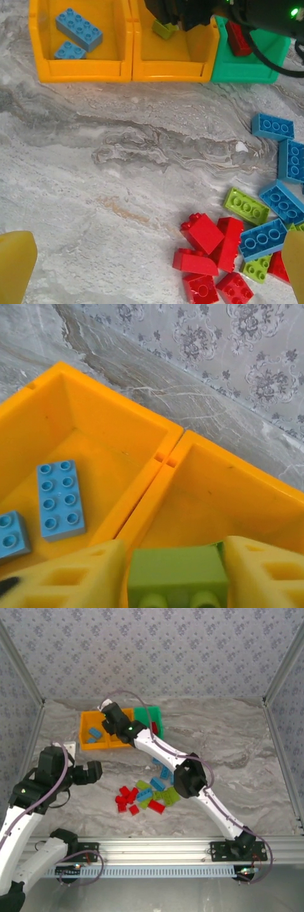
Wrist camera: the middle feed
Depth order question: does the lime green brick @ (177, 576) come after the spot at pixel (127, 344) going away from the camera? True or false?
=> False
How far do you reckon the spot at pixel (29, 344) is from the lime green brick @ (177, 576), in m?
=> 0.357 m
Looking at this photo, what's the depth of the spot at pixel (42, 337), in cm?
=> 34.4 cm
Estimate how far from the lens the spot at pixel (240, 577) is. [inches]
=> 2.8 in
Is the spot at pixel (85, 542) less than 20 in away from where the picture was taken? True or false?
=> True
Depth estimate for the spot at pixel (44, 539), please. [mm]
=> 199 mm
